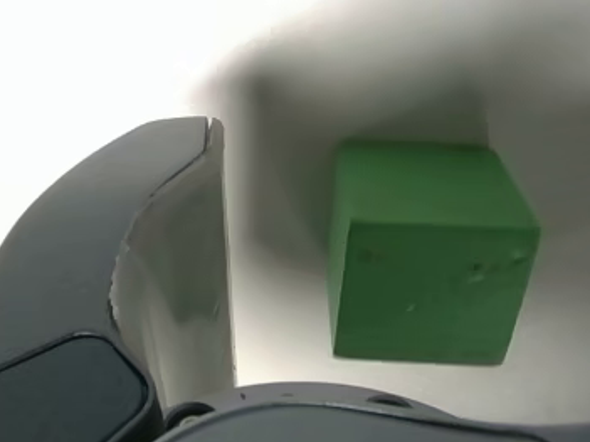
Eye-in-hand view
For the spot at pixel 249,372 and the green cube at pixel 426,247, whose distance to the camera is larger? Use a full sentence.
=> Ranking the spot at pixel 249,372 and the green cube at pixel 426,247 by depth, the farther comes out as the spot at pixel 249,372.
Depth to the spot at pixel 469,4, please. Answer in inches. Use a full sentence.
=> Seen from the camera, the spot at pixel 469,4 lies at a depth of 6.2 in.
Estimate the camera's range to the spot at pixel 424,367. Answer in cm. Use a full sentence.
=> The spot at pixel 424,367 sits 22.2 cm from the camera.
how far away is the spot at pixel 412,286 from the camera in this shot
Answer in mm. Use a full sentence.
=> The spot at pixel 412,286 appears at a camera distance of 152 mm.
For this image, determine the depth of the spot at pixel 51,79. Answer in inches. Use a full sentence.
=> Seen from the camera, the spot at pixel 51,79 lies at a depth of 6.5 in.
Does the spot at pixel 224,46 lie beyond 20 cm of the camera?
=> no
